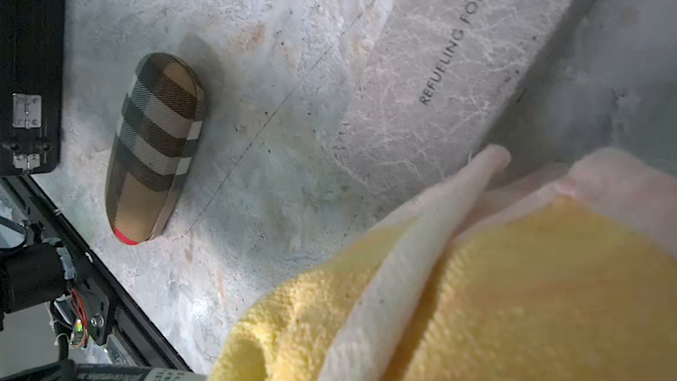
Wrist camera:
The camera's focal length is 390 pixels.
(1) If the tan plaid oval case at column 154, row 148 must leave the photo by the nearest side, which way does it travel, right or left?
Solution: Left
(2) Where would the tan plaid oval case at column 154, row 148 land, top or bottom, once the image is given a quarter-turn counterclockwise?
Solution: Bottom
